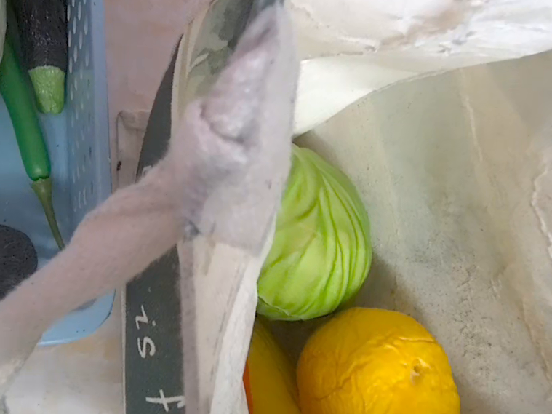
[request] Range to the cabbage at column 317, row 235?
[reply] ~23.7 cm
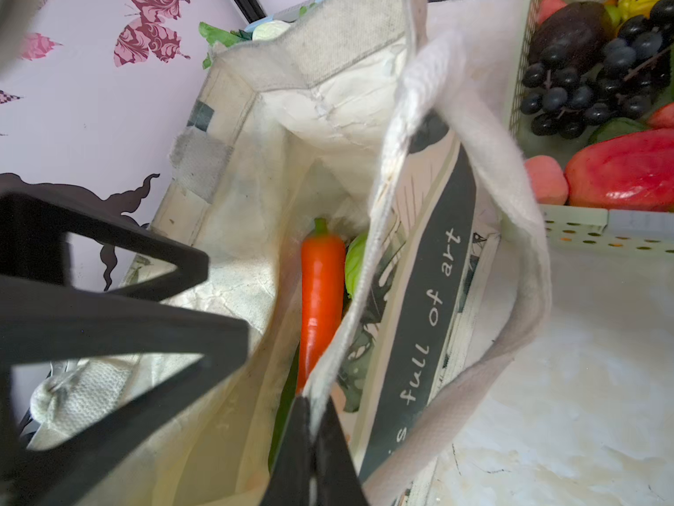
[request] Range to the glossy red fruit at column 648, row 168?
[reply] ~19.8 cm
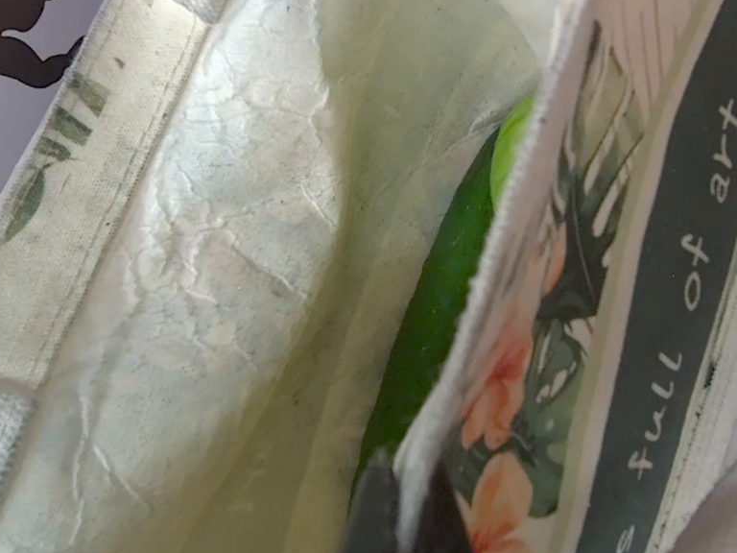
[request] Range to pixel column 371, row 5?
[reply] ~20.8 cm
